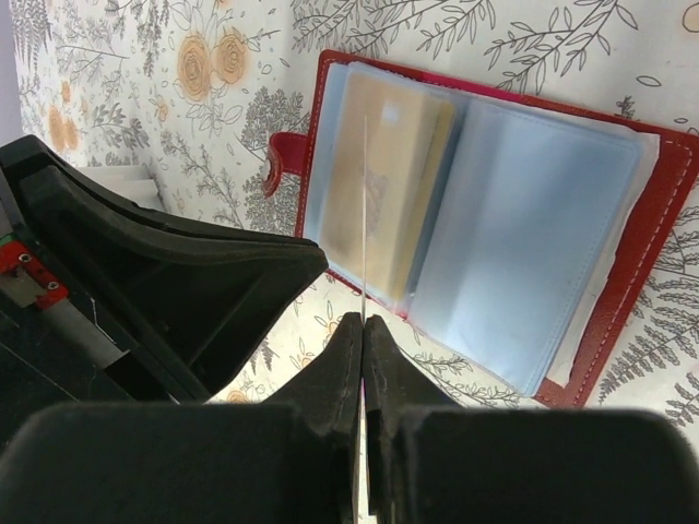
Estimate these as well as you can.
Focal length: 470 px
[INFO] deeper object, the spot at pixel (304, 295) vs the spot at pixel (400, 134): the spot at pixel (304, 295)
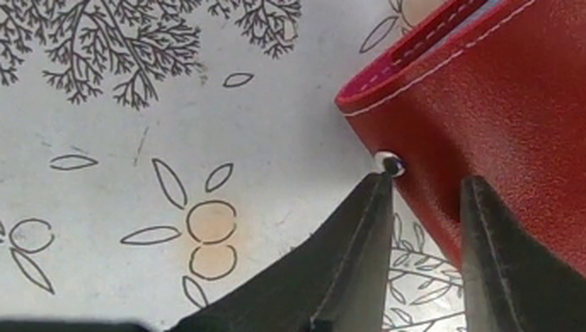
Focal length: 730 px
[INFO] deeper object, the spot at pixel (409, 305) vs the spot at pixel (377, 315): the spot at pixel (409, 305)
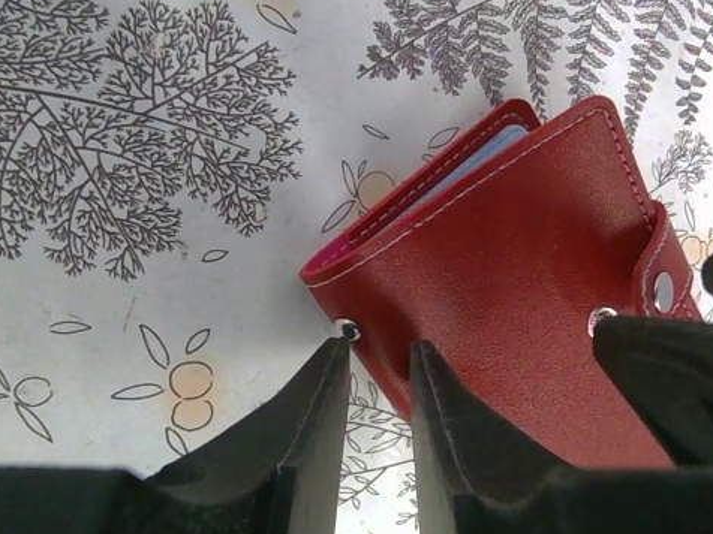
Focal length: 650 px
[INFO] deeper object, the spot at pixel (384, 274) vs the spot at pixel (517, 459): the spot at pixel (384, 274)
